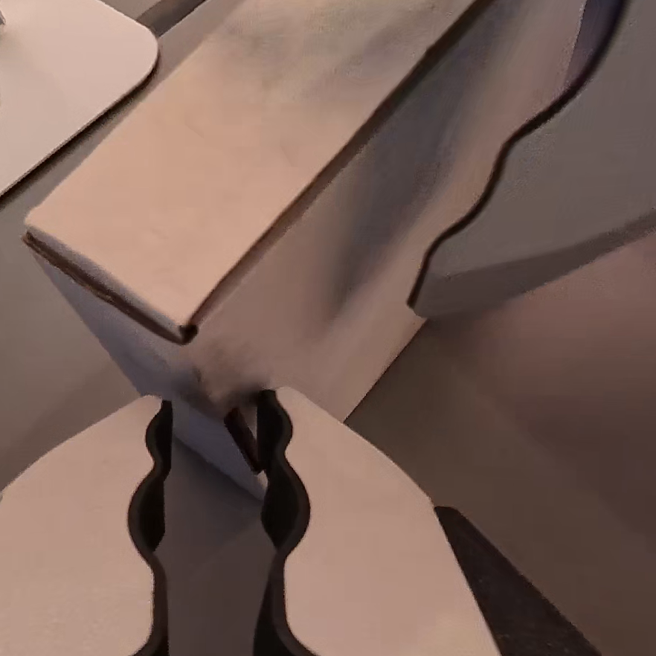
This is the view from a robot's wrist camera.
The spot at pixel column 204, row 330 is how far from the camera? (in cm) ~11.0 cm
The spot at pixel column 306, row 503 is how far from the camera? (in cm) ~9.1 cm
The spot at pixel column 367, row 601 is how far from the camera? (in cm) ~7.5 cm
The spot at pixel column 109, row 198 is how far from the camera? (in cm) ~12.2 cm
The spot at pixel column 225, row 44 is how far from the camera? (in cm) ~14.3 cm
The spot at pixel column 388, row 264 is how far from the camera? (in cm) ~16.6 cm
